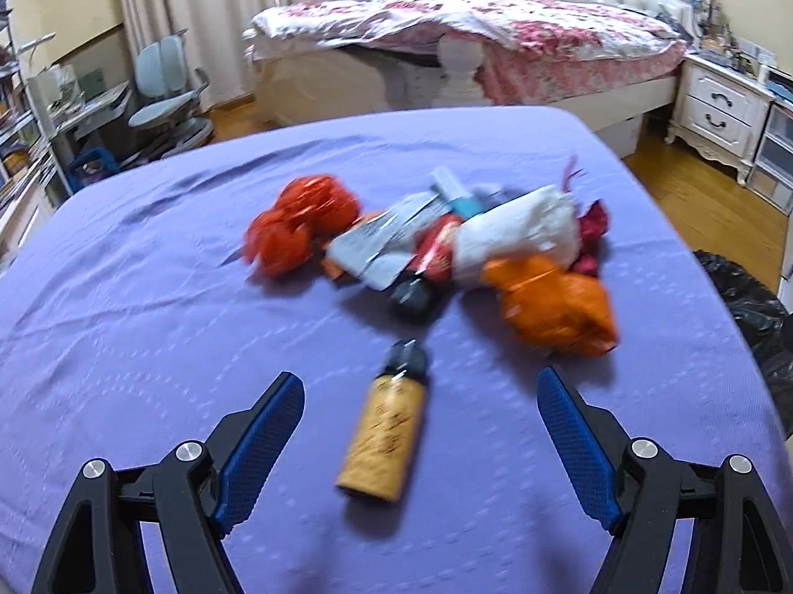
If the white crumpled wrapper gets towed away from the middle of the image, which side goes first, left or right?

right

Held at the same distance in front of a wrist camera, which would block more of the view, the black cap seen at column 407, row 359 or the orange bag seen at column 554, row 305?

the orange bag

